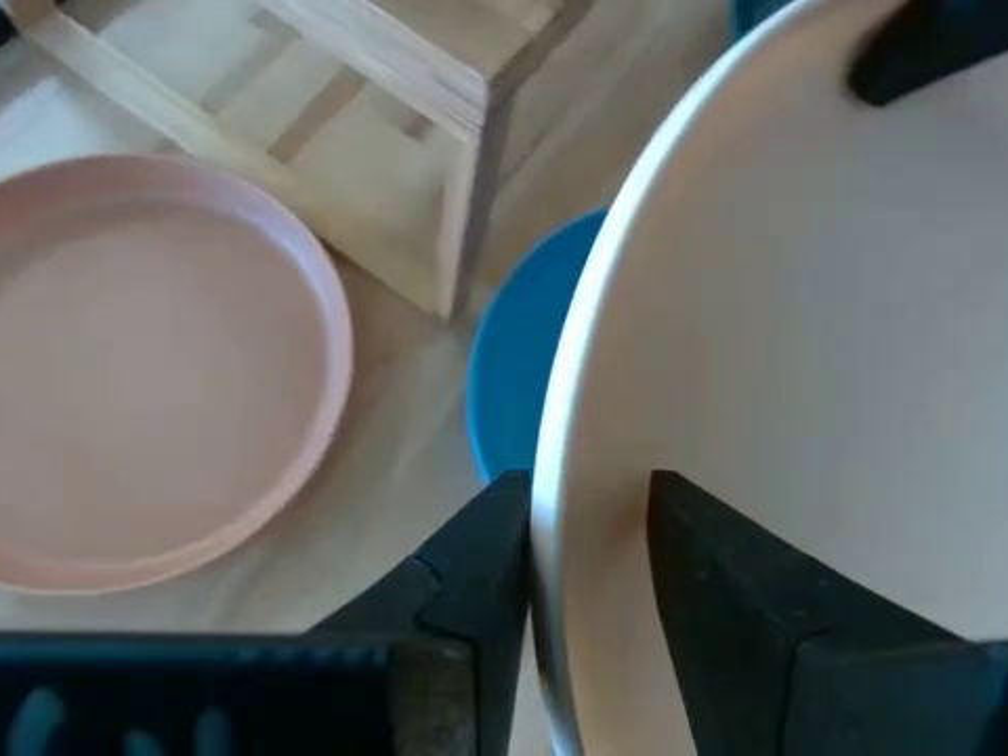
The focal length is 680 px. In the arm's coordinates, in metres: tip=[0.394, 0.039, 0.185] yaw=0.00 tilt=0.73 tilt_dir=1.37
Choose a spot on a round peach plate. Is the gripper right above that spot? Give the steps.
Round peach plate: pixel (106, 322)
Where the gripper would land: (601, 502)
Offset right in the image: about -0.169 m
Offset up in the image: about 0.108 m
Image right, in the arm's axes = (cos(yaw), sin(yaw)) = (cos(0.00), sin(0.00)) = (1.000, 0.000)
Image up, in the arm's axes = (-sin(yaw), cos(yaw)) = (0.000, 1.000)
Move = offset right * image right + offset up * image up = -0.169 * (1.000, 0.000) + 0.108 * (0.000, 1.000) = (-0.169, 0.108) m
Goal = tip + move = (0.394, 0.039) + (-0.169, 0.108) = (0.225, 0.147) m
Distance to move = sqrt((-0.169)^2 + 0.108^2) = 0.201 m
Lined up (within 0.02 m)? 0.201 >= 0.02, so no
